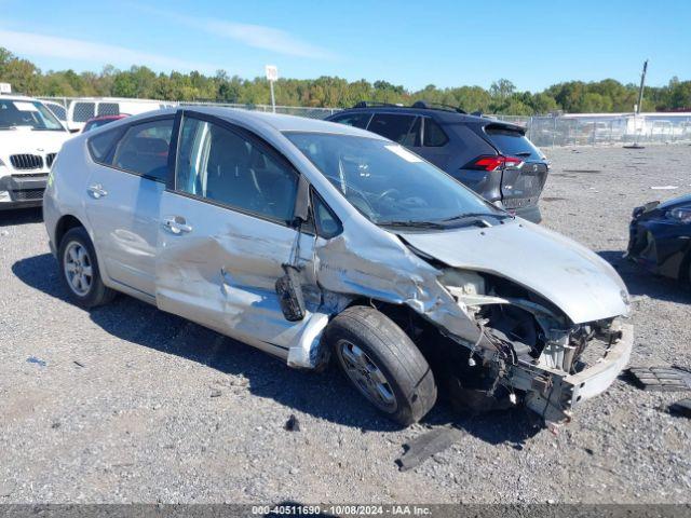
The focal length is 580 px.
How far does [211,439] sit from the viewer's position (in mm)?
3174

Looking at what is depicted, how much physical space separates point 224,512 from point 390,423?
3.63 feet

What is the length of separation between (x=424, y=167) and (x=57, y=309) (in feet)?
11.1

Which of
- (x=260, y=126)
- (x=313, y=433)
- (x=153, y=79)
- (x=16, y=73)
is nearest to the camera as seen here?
(x=313, y=433)

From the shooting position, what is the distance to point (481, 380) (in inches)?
127

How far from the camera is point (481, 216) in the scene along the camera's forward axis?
13.0ft

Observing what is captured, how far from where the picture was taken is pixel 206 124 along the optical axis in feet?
13.5

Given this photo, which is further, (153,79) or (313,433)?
(153,79)

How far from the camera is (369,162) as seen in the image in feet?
13.5

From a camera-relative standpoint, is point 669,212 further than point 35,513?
Yes

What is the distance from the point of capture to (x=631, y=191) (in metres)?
13.7

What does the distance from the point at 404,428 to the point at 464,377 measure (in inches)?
18.0

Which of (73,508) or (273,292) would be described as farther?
(273,292)

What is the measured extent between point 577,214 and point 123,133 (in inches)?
326

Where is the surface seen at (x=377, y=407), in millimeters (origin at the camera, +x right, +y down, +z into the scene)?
(186, 869, 3375)

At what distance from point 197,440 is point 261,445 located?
0.36 meters

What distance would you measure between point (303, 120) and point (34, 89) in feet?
208

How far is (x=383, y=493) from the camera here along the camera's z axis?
278cm

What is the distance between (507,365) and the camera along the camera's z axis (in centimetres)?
295

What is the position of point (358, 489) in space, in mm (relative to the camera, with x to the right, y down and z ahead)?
(66, 1123, 2809)

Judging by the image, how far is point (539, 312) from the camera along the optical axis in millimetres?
3104

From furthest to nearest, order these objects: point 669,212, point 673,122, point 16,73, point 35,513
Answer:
point 16,73 → point 673,122 → point 669,212 → point 35,513

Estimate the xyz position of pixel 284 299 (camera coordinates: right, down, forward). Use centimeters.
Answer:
(-36, 24, 342)
